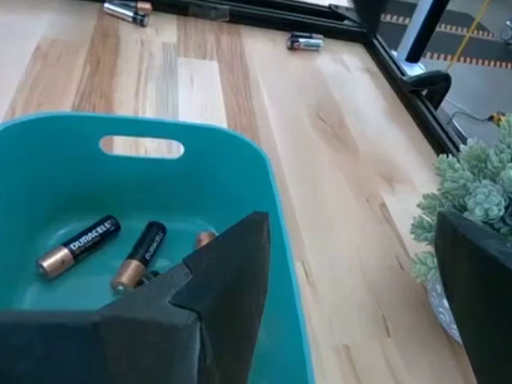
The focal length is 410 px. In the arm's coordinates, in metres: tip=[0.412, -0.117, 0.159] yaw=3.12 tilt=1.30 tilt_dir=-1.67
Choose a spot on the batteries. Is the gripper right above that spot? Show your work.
Batteries: pixel (80, 245)
Going straight down, the gripper lands: below the picture
Offset right in the picture ~ -0.112 m
Offset up in the picture ~ 0.083 m
Picture right, in the arm's axes = (cos(yaw), sin(yaw)) = (cos(3.12), sin(3.12)) = (-1.000, 0.022)
Picture up, in the arm's axes = (-sin(yaw), cos(yaw)) = (-0.022, -1.000)
Move = offset right * picture right + offset up * picture up = -0.112 * (-1.000, 0.022) + 0.083 * (-0.022, -1.000) = (0.110, -0.085) m
New position = tip + move = (0.412, -0.117) + (0.110, -0.085) = (0.522, -0.202) m
Length of the move = sqrt(0.110**2 + (-0.085)**2) = 0.139 m
Lined up (within 0.02 m)? 0.139 >= 0.02, so no
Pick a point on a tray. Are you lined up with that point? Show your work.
Tray: pixel (54, 203)
Going straight down, the gripper lands: below the picture
Offset right in the picture ~ -0.134 m
Offset up in the picture ~ 0.101 m
Picture right, in the arm's axes = (cos(yaw), sin(yaw)) = (cos(3.12), sin(3.12)) = (-1.000, 0.022)
Picture up, in the arm's axes = (-sin(yaw), cos(yaw)) = (-0.022, -1.000)
Move = offset right * picture right + offset up * picture up = -0.134 * (-1.000, 0.022) + 0.101 * (-0.022, -1.000) = (0.132, -0.104) m
New position = tip + move = (0.412, -0.117) + (0.132, -0.104) = (0.544, -0.221) m
Length of the move = sqrt(0.132**2 + (-0.104)**2) = 0.168 m
Lined up (within 0.02 m)? 0.168 >= 0.02, so no
